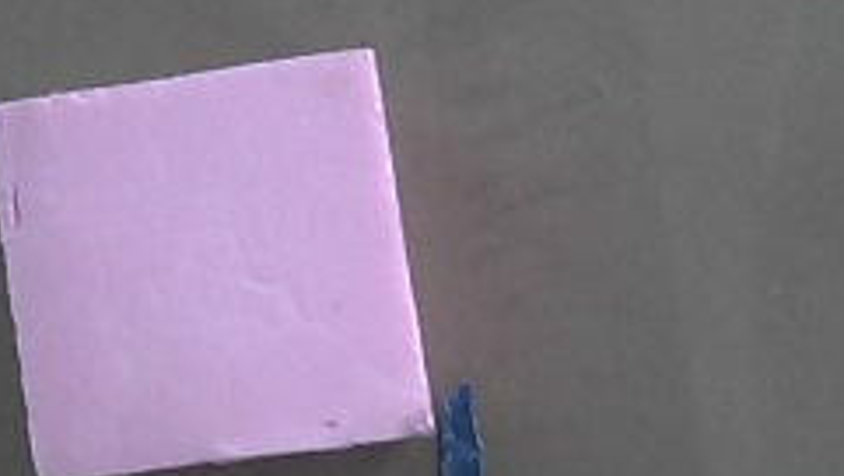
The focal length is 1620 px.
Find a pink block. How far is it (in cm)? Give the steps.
Pixel: (201, 222)
Opposite edges: (13, 296), (401, 240)
Apparent size = √((401 − 13)² + (296 − 240)²) = 392 px
Physical size ≈ 6.1 cm
Depth = focal length × physical size / apparent size = 1620 × 6.1 / 392 = 25.2 cm
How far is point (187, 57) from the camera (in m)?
0.32
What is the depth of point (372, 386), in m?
0.25
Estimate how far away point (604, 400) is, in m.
0.31
